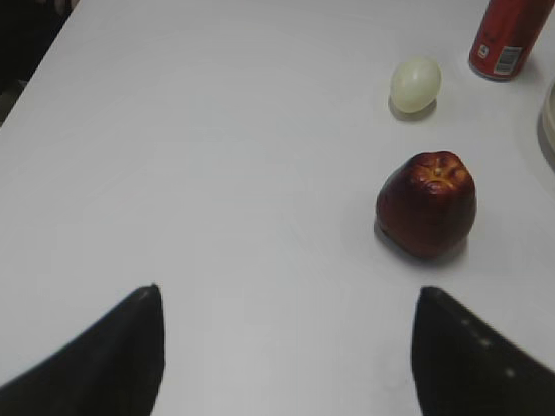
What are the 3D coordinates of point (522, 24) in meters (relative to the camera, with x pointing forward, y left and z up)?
(0.483, -0.239, 0.179)

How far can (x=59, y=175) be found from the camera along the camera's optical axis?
1.487 feet

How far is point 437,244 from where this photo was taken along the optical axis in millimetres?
371

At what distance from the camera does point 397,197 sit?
373mm

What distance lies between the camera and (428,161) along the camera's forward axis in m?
0.362

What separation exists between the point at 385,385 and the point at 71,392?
0.306 metres

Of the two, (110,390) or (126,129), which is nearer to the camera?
(110,390)

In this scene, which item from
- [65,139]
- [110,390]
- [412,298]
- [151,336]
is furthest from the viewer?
[65,139]

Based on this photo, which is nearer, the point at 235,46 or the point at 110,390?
the point at 110,390

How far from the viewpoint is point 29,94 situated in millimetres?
517

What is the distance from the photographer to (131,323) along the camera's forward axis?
9.8 centimetres

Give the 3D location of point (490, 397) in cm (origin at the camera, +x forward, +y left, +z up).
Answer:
(8.2, -3.4, -3.1)

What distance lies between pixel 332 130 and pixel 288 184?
0.082m

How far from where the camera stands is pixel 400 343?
364 millimetres

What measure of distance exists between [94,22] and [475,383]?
617 mm

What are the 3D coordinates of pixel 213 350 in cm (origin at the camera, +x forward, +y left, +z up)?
(36.0, 4.6, -10.2)

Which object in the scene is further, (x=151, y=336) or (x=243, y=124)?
(x=243, y=124)

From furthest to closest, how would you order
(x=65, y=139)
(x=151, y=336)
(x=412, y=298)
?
(x=65, y=139)
(x=412, y=298)
(x=151, y=336)

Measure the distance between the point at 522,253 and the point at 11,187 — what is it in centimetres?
44.1

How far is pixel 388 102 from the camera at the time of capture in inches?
20.19

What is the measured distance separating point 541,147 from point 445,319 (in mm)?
443

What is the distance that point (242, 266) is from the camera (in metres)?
0.400

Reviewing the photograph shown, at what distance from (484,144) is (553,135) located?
5.8cm
